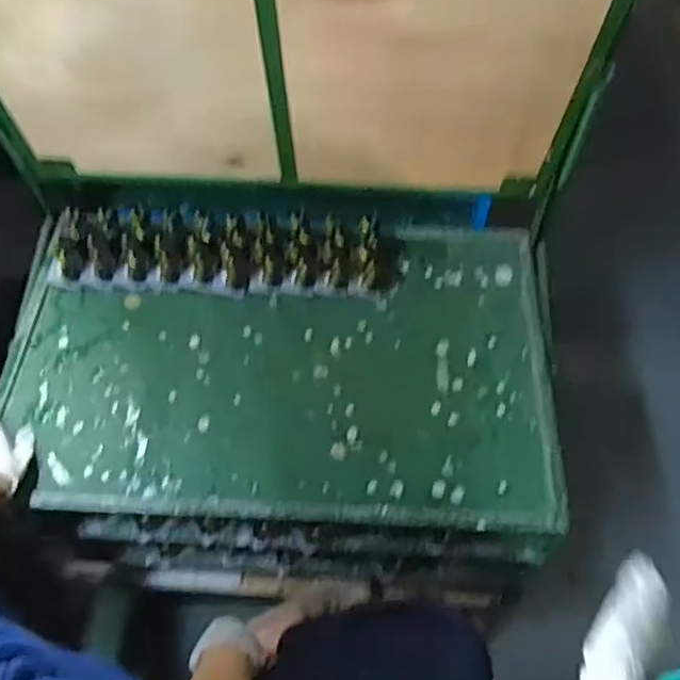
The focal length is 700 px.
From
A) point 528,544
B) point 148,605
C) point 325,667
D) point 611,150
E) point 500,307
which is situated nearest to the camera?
point 325,667

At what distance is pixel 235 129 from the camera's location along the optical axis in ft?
3.597

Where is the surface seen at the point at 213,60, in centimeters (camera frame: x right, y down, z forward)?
(-17.5, -38.9, 96.8)

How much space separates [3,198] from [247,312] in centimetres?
59.4

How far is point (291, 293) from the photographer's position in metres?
1.169

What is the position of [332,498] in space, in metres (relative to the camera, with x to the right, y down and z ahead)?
(-0.011, 0.222, 0.979)

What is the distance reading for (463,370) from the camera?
1.105m

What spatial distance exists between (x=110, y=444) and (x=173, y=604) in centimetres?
47.6

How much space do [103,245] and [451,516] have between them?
0.722 m

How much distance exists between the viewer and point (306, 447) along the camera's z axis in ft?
3.362

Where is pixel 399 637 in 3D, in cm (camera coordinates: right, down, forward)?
(7.0, 35.2, 82.2)

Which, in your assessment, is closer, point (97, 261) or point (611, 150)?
point (97, 261)

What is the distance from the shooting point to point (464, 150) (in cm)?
111.8

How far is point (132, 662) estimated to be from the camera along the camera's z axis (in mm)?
1304

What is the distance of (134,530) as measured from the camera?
41.74 inches

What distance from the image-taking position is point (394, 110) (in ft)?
3.544

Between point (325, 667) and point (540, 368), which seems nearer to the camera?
point (325, 667)

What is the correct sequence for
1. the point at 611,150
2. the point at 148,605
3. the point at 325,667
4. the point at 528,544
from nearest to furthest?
the point at 325,667 → the point at 528,544 → the point at 148,605 → the point at 611,150

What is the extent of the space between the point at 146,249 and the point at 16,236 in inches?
14.71

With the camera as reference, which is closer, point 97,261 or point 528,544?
point 528,544

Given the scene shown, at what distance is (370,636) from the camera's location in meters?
0.850

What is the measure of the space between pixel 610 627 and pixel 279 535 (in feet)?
2.545

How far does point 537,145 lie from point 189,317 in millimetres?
615
